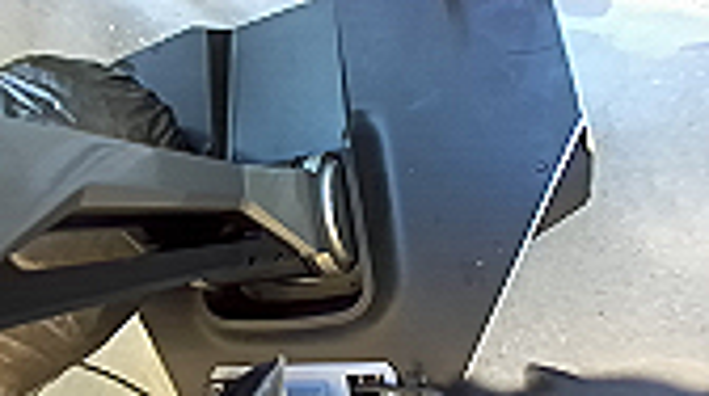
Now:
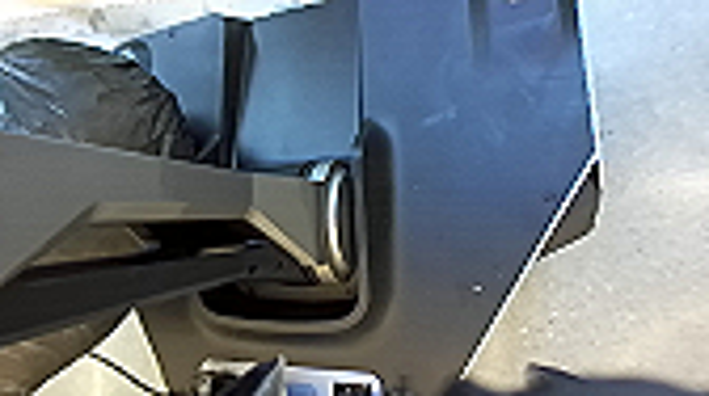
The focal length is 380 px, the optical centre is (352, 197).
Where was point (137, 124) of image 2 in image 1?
moved
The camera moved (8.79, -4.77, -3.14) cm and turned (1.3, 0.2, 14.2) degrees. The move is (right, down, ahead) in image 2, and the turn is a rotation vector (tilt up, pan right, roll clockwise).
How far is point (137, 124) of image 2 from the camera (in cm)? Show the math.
Match in image 1: it moved, so can't triangulate
Depth ≈ 36.2 cm
